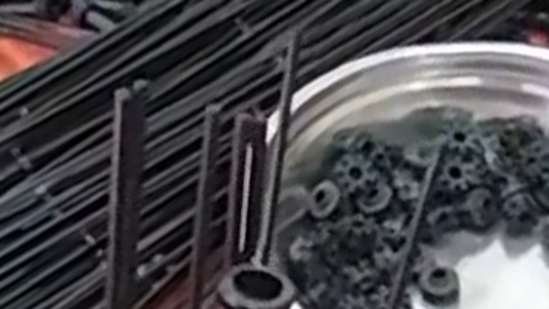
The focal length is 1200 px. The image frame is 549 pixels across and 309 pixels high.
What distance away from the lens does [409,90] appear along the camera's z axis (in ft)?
2.047

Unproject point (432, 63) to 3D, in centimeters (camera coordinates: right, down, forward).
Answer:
(8.4, -4.8, 62.7)

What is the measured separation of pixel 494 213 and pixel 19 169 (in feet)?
0.790

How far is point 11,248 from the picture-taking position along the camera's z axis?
0.578 metres

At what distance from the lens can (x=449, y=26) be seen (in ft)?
2.271

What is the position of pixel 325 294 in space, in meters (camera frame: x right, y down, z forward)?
(0.024, 0.067, 0.569)

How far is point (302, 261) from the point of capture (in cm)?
57.7

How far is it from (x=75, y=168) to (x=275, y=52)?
0.454 feet

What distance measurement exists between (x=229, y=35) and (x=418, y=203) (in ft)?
0.493

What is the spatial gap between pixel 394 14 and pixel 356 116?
0.315 ft

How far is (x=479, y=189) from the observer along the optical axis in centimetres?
61.1

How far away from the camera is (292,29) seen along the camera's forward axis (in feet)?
2.242

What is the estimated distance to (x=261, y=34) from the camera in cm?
67.4

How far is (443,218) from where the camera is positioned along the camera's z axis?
609mm

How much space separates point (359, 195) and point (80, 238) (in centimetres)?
13.9

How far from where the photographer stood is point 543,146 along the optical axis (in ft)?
2.046

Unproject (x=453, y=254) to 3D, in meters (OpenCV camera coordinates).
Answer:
(0.091, 0.051, 0.601)
